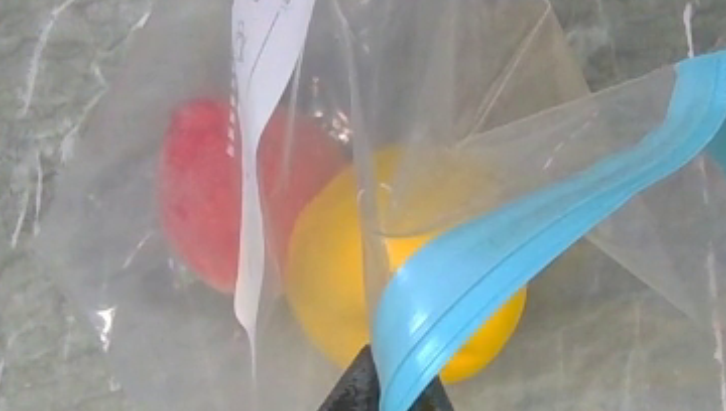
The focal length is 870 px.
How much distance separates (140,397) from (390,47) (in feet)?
0.592

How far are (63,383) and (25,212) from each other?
2.91 inches

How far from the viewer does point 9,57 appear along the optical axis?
1.236 feet

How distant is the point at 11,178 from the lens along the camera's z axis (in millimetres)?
377

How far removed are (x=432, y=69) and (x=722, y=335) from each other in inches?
6.47

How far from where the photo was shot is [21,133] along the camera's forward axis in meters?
0.377

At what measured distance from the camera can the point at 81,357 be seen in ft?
1.230

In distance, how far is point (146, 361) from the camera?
0.373 meters

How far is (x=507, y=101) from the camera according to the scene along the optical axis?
35.6 centimetres

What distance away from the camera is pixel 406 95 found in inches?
14.07

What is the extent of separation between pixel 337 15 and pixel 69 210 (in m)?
0.138

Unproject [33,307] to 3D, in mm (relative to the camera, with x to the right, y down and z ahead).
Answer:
(-138, 43, 377)

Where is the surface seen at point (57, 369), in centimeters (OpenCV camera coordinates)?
(-12.8, 7.0, 37.6)

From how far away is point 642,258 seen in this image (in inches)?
13.96

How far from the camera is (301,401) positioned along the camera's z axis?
0.362 meters

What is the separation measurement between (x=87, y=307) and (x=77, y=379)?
0.031 m

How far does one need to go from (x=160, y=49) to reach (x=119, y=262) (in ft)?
0.296

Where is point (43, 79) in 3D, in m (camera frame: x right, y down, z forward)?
(-0.131, -0.052, 0.376)
